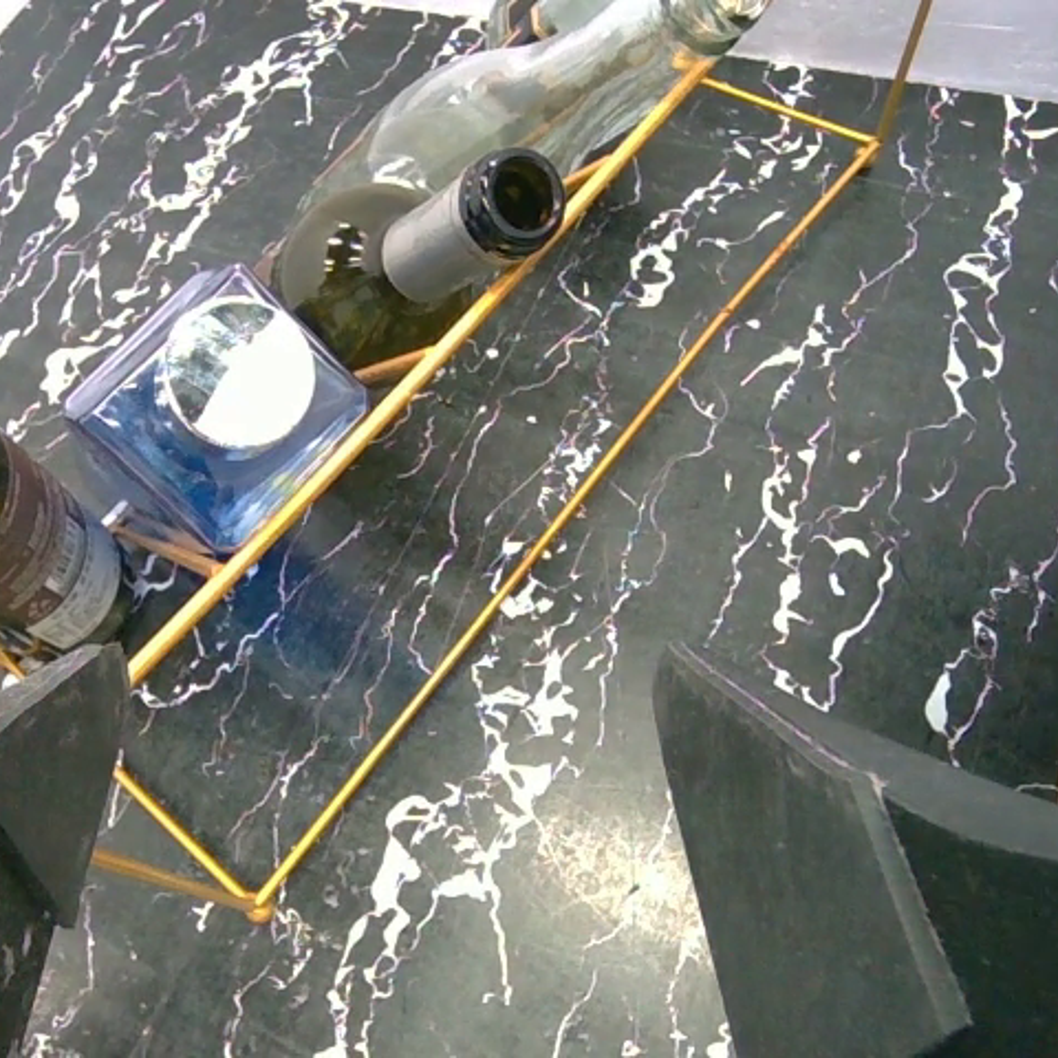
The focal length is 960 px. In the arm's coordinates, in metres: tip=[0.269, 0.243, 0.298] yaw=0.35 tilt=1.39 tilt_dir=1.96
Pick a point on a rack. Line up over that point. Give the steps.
Rack: at (168, 880)
Going straight down, the gripper lands at: (522, 912)
Error right in the picture: about -0.153 m
Error up in the picture: about 0.019 m
Picture right, in the arm's axes = (cos(yaw), sin(yaw)) = (cos(0.35), sin(0.35)) = (0.939, 0.343)
Picture up, in the arm's axes = (-sin(yaw), cos(yaw)) = (-0.343, 0.939)
Move = error right * picture right + error up * picture up = -0.153 * (0.939, 0.343) + 0.019 * (-0.343, 0.939) = (-0.150, -0.035) m
New position = tip + move = (0.269, 0.243) + (-0.150, -0.035) = (0.119, 0.208) m
Length of the move = sqrt((-0.150)^2 + (-0.035)^2) = 0.154 m
Lined up before the move (within 0.02 m)? 0.154 >= 0.02, so no
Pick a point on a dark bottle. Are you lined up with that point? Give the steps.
Dark bottle: at (382, 263)
Going straight down, the gripper lands at: (522, 912)
Error right in the picture: about -0.016 m
Error up in the picture: about 0.181 m
Picture right, in the arm's axes = (cos(yaw), sin(yaw)) = (cos(0.35), sin(0.35)) = (0.939, 0.343)
Picture up, in the arm's axes = (-sin(yaw), cos(yaw)) = (-0.343, 0.939)
Move = error right * picture right + error up * picture up = -0.016 * (0.939, 0.343) + 0.181 * (-0.343, 0.939) = (-0.077, 0.164) m
New position = tip + move = (0.269, 0.243) + (-0.077, 0.164) = (0.192, 0.407) m
Length of the move = sqrt((-0.077)^2 + 0.164^2) = 0.181 m
Lined up (within 0.02 m)? 0.181 >= 0.02, so no
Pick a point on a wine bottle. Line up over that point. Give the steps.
Wine bottle: at (552, 98)
Going straight down, the gripper lands at: (522, 912)
Error right in the picture: about 0.048 m
Error up in the picture: about 0.236 m
Picture right, in the arm's axes = (cos(yaw), sin(yaw)) = (cos(0.35), sin(0.35)) = (0.939, 0.343)
Picture up, in the arm's axes = (-sin(yaw), cos(yaw)) = (-0.343, 0.939)
Move = error right * picture right + error up * picture up = 0.048 * (0.939, 0.343) + 0.236 * (-0.343, 0.939) = (-0.036, 0.238) m
New position = tip + move = (0.269, 0.243) + (-0.036, 0.238) = (0.233, 0.481) m
Length of the move = sqrt((-0.036)^2 + 0.238^2) = 0.241 m
Lined up before the move (within 0.02 m)? 0.241 >= 0.02, so no
